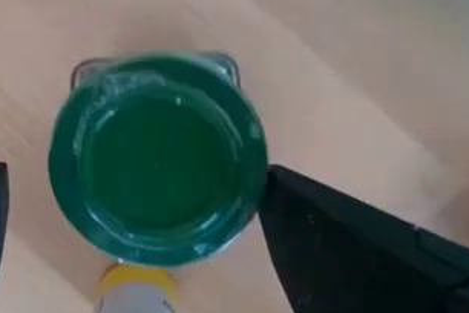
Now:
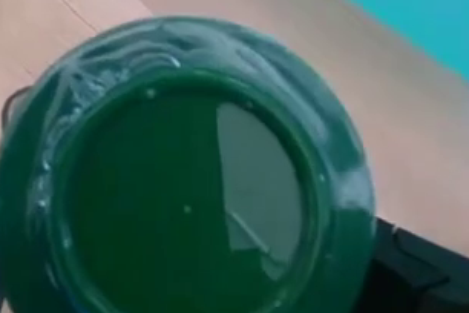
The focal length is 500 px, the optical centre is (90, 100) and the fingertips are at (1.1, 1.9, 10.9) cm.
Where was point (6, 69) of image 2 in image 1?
[70, 2]
